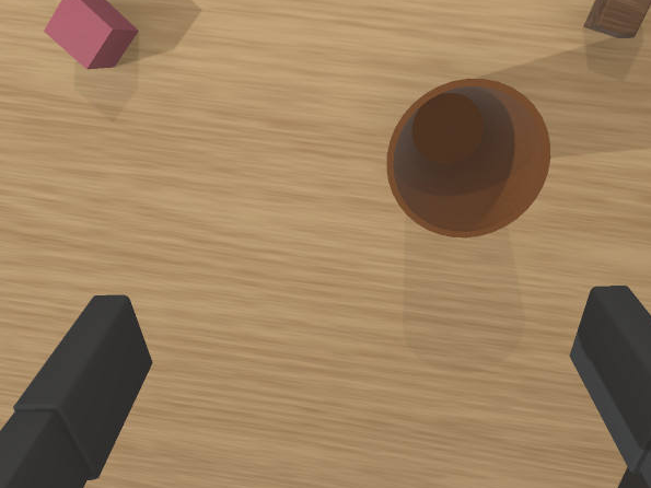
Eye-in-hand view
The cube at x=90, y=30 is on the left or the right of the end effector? left
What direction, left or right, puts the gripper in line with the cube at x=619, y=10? right
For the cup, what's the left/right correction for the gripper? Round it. right: 7 cm
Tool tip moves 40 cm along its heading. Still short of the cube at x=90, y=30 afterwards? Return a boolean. false
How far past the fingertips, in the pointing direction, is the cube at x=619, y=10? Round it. approximately 18 cm
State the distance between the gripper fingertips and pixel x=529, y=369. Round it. approximately 28 cm
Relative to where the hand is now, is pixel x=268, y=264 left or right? left
